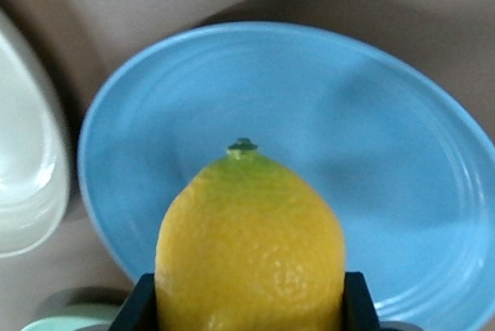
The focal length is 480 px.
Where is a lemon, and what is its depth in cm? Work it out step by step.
Position in the image: (249, 251)
Opposite edges: (155, 275), (343, 275)
Apparent size = 343 − 155 = 188 px
True size ≈ 5.7 cm
Distance from the camera = focal length × true size ÷ apparent size = 480 × 5.7 ÷ 188 = 14.6 cm
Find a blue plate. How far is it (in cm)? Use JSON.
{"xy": [417, 183], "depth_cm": 21.1}
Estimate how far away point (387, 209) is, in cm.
22.3
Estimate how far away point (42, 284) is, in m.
0.354
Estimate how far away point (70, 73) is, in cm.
24.8
